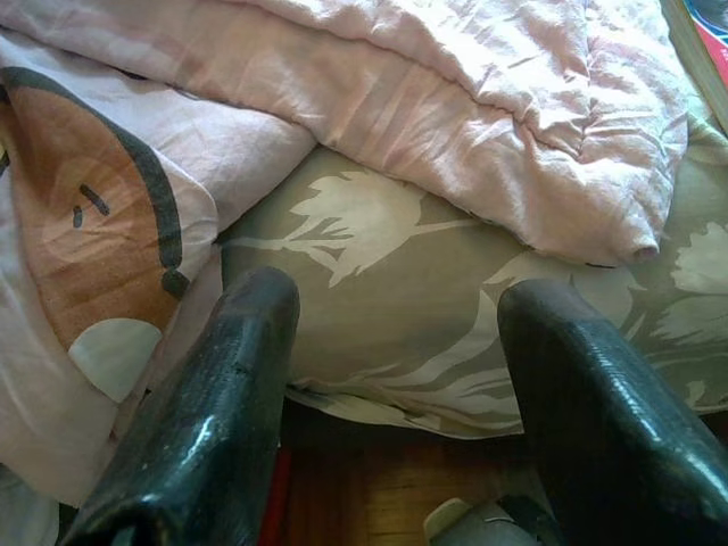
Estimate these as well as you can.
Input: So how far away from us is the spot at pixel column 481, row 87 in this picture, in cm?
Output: 22.1cm.
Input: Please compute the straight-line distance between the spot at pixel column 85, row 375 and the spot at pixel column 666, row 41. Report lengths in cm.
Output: 32.3cm.
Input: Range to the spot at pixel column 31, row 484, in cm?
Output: 20.5cm.
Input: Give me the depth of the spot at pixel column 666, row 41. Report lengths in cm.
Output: 23.7cm.
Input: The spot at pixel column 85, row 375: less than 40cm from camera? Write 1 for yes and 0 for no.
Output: 1
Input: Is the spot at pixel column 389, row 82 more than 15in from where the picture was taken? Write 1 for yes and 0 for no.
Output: 0
